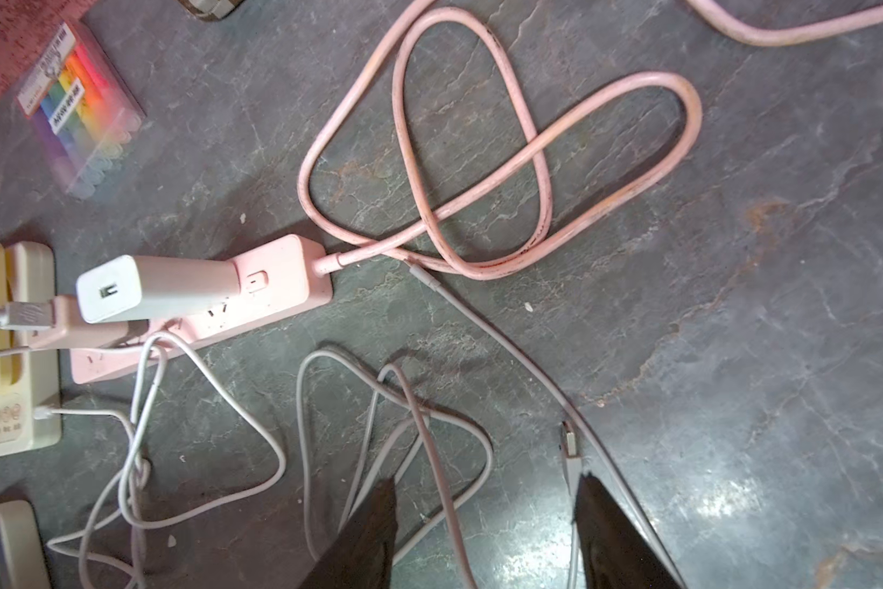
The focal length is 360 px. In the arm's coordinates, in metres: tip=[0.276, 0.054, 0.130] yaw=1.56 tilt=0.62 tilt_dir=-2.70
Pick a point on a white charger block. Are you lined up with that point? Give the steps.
White charger block: pixel (138, 288)
Where the gripper would land if it went straight down: (546, 407)
Gap right in the picture: about -0.197 m
Gap up in the picture: about 0.061 m
Picture right, in the arm's axes = (cos(yaw), sin(yaw)) = (cos(1.56), sin(1.56)) = (0.011, 1.000)
Picture up, in the arm's axes = (-sin(yaw), cos(yaw)) = (-1.000, 0.011)
Move = gap right * picture right + gap up * picture up = -0.197 * (0.011, 1.000) + 0.061 * (-1.000, 0.011) = (-0.063, -0.196) m
Target = tip + move = (0.276, 0.054) + (-0.063, -0.196) = (0.213, -0.142) m
Length of the move = sqrt((-0.063)^2 + (-0.196)^2) = 0.206 m
Lined up (within 0.02 m)? 0.206 >= 0.02, so no
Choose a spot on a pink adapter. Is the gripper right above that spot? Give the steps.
Pink adapter: pixel (285, 288)
Where the gripper would land if it went straight down: (546, 407)
Gap right in the picture: about -0.162 m
Gap up in the picture: about 0.066 m
Picture right, in the arm's axes = (cos(yaw), sin(yaw)) = (cos(1.56), sin(1.56)) = (0.011, 1.000)
Picture up, in the arm's axes = (-sin(yaw), cos(yaw)) = (-1.000, 0.011)
Move = gap right * picture right + gap up * picture up = -0.162 * (0.011, 1.000) + 0.066 * (-1.000, 0.011) = (-0.068, -0.161) m
Target = tip + move = (0.276, 0.054) + (-0.068, -0.161) = (0.208, -0.107) m
Length of the move = sqrt((-0.068)^2 + (-0.161)^2) = 0.175 m
Lined up (within 0.02 m)? 0.175 >= 0.02, so no
